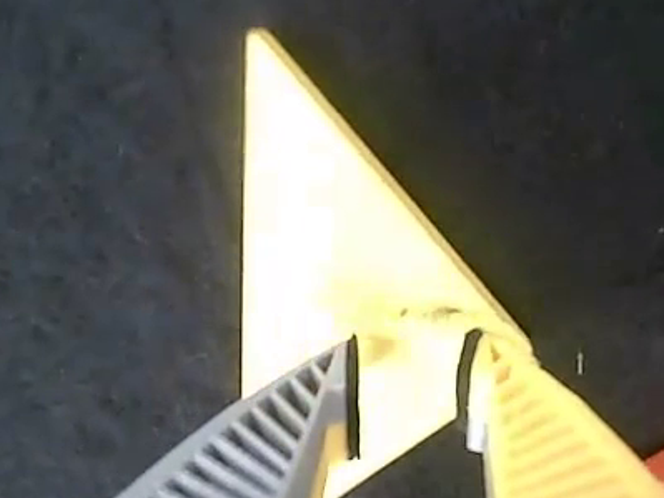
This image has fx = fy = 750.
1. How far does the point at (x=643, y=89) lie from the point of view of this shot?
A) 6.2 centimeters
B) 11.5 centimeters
B
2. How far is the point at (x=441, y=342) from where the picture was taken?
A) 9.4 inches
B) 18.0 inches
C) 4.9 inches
C
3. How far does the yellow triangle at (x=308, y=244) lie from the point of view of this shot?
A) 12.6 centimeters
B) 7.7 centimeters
A
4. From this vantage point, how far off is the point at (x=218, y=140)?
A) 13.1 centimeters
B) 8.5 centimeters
A
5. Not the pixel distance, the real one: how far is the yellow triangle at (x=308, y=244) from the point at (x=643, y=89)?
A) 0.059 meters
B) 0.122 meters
A
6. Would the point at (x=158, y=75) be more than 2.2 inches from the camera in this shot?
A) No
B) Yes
B
